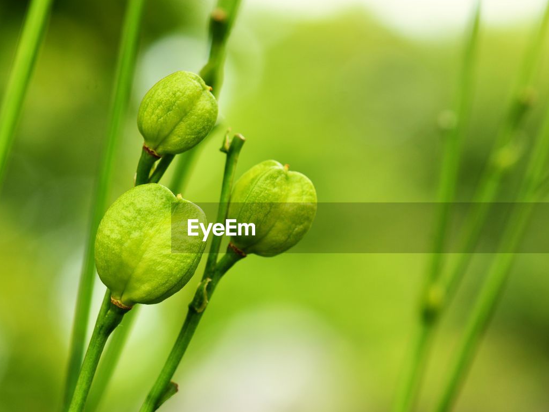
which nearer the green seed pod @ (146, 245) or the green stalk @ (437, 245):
The green seed pod
